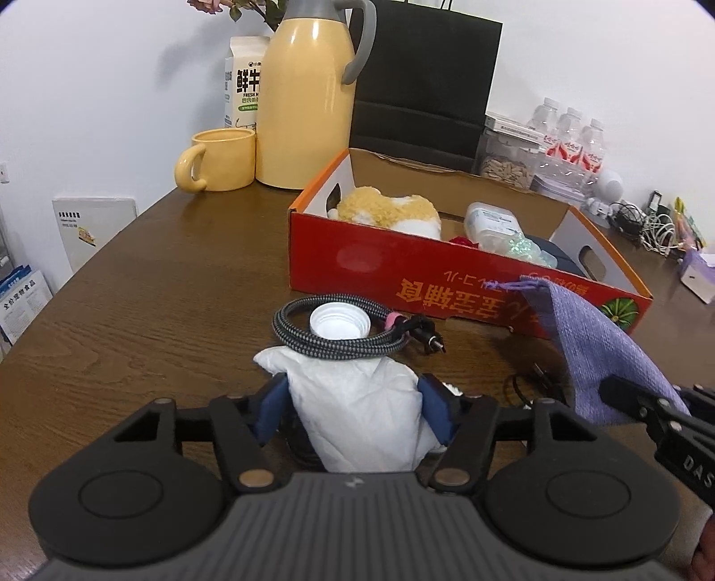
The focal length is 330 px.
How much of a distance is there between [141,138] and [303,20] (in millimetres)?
578

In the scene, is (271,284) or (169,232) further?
(169,232)

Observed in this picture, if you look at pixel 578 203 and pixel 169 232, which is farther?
pixel 578 203

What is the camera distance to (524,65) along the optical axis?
0.49 meters

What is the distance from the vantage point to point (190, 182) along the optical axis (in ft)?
1.25

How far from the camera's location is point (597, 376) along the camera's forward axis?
165mm

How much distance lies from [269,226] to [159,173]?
58.4 centimetres

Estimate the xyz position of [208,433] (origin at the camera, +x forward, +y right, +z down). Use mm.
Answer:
(91, -46, 42)

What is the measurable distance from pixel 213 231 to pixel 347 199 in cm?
15.2

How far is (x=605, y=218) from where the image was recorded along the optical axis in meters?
0.61

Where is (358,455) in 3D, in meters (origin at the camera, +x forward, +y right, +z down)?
(0.122, 0.001, 0.062)

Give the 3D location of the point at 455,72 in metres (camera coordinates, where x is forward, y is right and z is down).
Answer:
(0.443, 0.166, -0.376)

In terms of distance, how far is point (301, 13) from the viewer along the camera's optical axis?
1.028ft

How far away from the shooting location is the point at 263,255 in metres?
0.31

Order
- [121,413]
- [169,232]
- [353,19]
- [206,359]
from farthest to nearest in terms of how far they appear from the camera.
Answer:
[353,19] > [169,232] > [206,359] > [121,413]

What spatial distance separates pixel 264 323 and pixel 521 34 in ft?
2.34

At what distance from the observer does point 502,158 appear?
515 mm

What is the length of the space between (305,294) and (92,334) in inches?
7.22

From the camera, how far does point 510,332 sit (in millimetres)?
262

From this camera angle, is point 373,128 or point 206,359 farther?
point 373,128

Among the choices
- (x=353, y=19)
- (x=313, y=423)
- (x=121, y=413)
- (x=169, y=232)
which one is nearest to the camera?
(x=313, y=423)

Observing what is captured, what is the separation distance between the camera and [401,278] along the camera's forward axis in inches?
9.64

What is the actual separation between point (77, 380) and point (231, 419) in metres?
0.18
